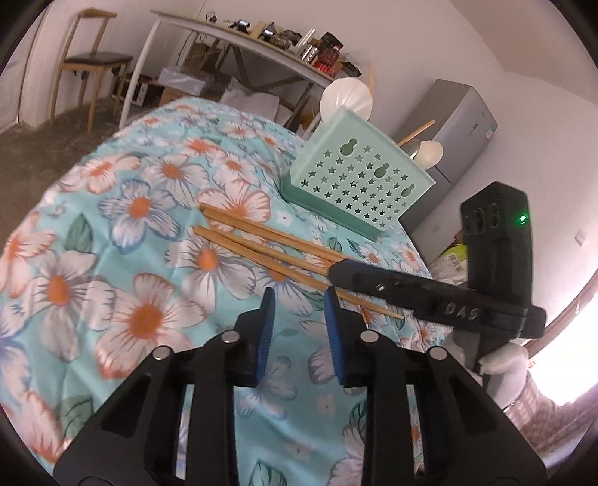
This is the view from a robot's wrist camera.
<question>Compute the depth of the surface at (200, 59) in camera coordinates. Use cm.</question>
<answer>That's 122.0 centimetres.</answer>
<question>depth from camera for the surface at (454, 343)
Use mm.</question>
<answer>Roughly 140 millimetres.</answer>
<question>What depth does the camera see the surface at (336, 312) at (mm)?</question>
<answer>About 99 millimetres from the camera.</answer>
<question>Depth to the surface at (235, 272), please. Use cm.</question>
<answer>Close to 15.9 centimetres.</answer>
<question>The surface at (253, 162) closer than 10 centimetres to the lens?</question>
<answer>No</answer>
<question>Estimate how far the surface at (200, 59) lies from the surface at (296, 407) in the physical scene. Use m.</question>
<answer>I'd say 1.978 metres.</answer>
